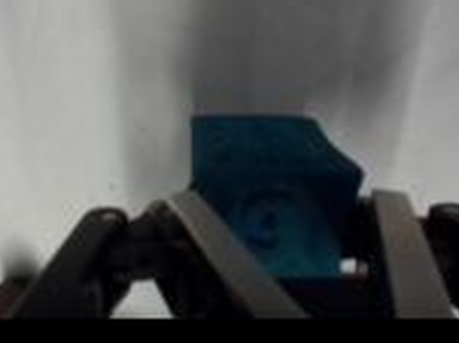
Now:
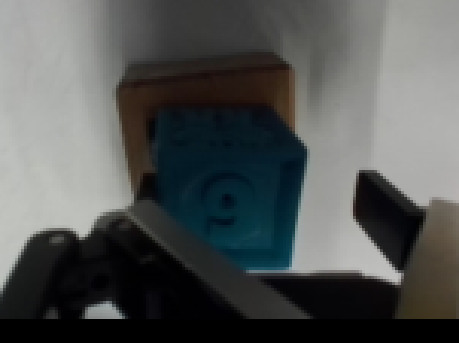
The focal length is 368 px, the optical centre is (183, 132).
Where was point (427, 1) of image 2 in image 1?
out of view
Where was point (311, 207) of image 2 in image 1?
out of view
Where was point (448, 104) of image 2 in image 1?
out of view
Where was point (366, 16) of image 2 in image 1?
out of view
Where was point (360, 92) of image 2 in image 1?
out of view
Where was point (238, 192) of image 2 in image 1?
moved
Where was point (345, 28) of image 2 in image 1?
out of view
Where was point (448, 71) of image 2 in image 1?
out of view
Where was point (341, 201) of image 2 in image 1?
out of view
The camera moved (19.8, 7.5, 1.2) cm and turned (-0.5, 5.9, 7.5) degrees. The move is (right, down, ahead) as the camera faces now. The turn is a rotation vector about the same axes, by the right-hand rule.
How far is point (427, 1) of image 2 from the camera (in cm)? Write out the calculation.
Match in image 1: out of view, so can't triangulate
Estimated depth ≈ 19.9 cm
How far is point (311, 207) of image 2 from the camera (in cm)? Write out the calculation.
Match in image 1: out of view, so can't triangulate
Estimated depth ≈ 24.2 cm
